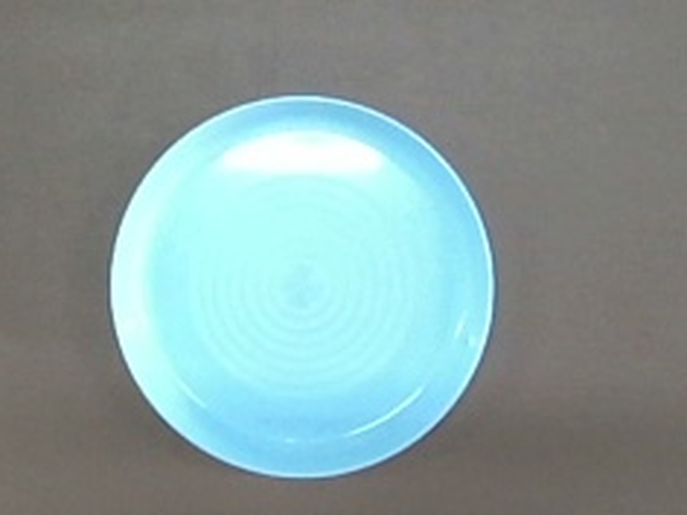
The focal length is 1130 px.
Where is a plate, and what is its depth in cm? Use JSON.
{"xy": [301, 272], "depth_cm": 55.7}
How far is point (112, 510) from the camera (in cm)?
57.8
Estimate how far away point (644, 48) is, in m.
0.54
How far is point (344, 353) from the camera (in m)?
0.56
